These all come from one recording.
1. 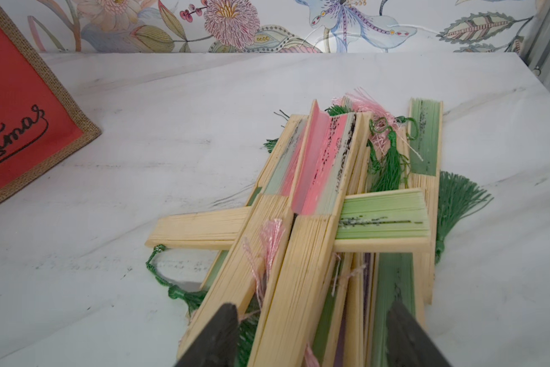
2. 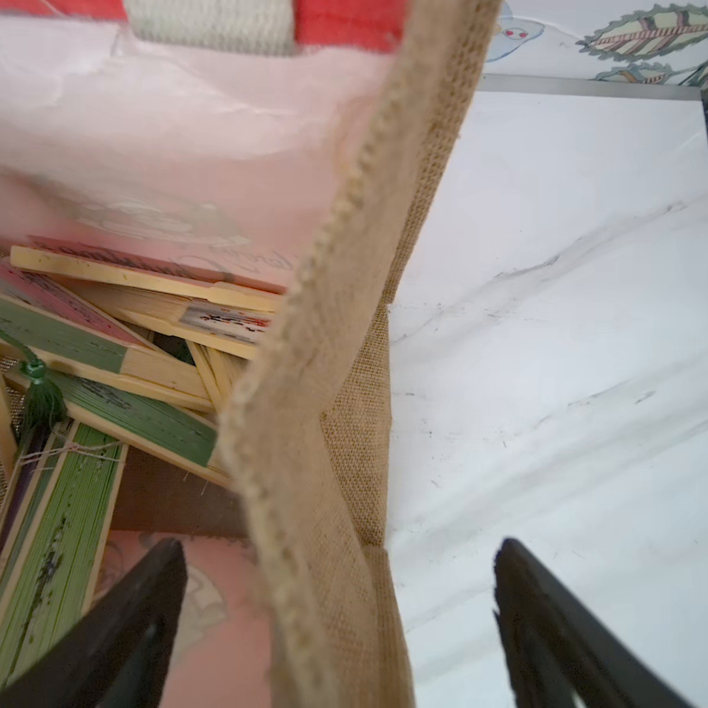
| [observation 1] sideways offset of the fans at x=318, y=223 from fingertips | 0.3 centimeters to the right. |
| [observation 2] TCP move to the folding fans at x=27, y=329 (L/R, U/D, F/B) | 14.3 centimeters to the left, 1.1 centimeters up and 10.0 centimeters forward. |
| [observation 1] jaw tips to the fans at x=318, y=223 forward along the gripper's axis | 7.9 centimeters. |
